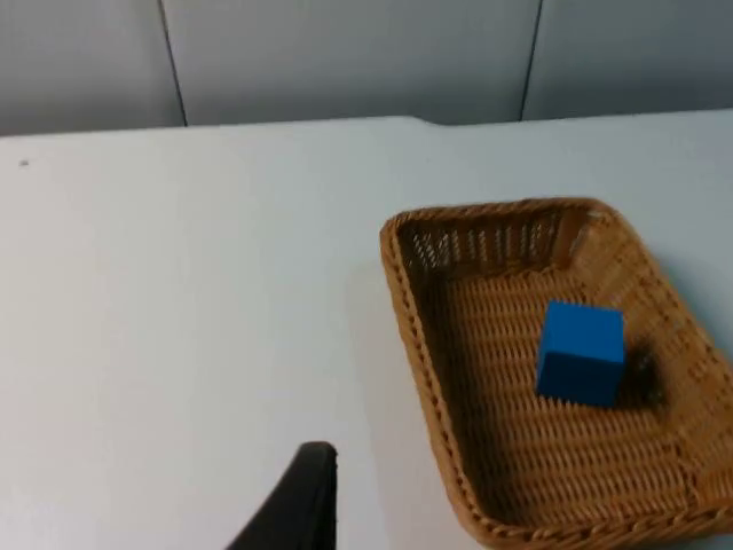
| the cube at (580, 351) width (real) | 5.3 cm |
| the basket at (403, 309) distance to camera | 48.9 cm |
